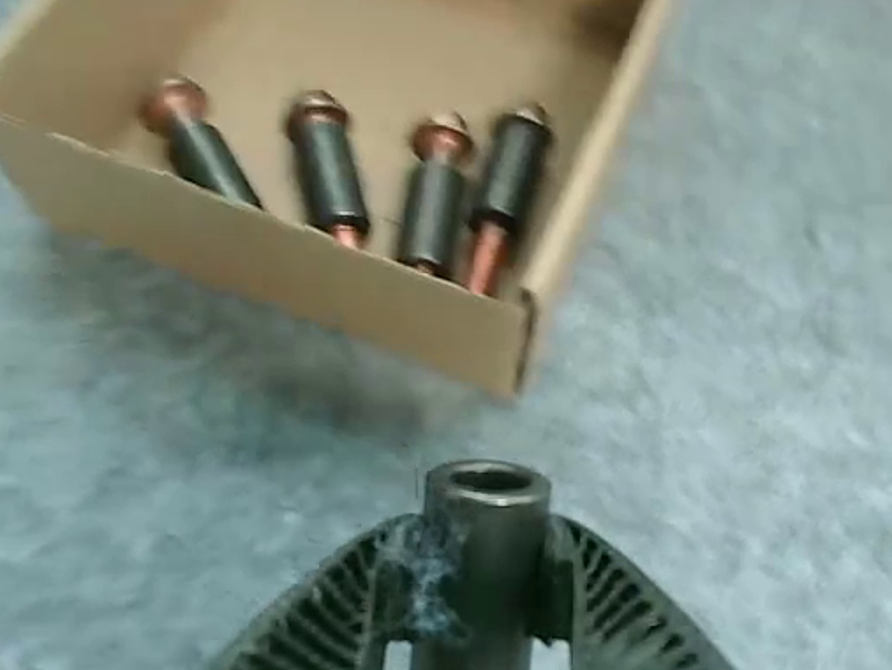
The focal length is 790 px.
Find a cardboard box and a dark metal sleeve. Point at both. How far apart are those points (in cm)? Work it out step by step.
Cardboard box: at (409, 41), depth ≈ 27.8 cm
Dark metal sleeve: at (323, 156), depth ≈ 23.2 cm
Difference in the image plane ≈ 5.6 cm
Depth difference = 27.8 - 23.2 = 4.6 cm
Total distance = √(difference in the image plane² + depth difference²) = √(5.6² + 4.6²) = 7.2 cm
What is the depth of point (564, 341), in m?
0.235
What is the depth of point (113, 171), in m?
0.193
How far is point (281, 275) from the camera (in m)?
0.208
